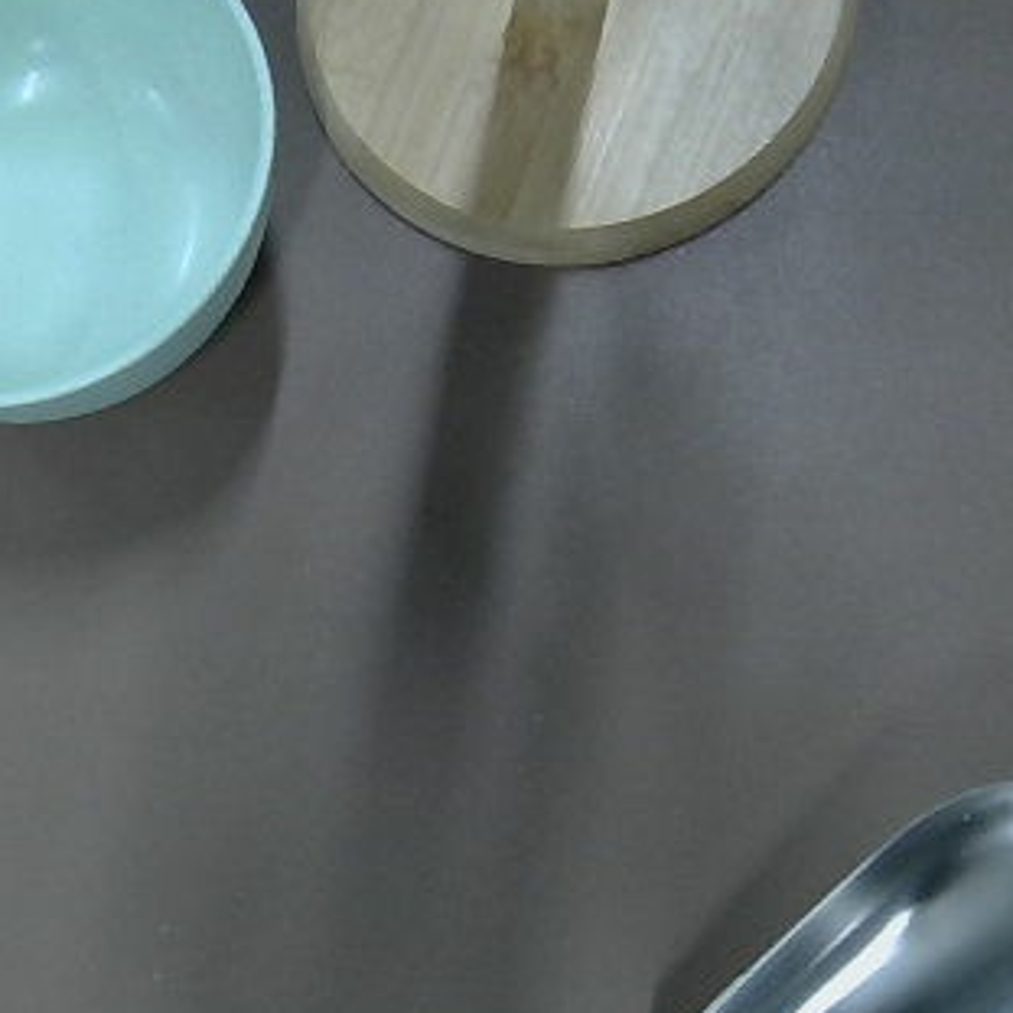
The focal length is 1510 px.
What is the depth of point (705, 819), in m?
0.38
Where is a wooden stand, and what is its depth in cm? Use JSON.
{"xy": [555, 109], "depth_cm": 39.7}
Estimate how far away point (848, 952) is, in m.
0.34
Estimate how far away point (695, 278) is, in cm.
39.8
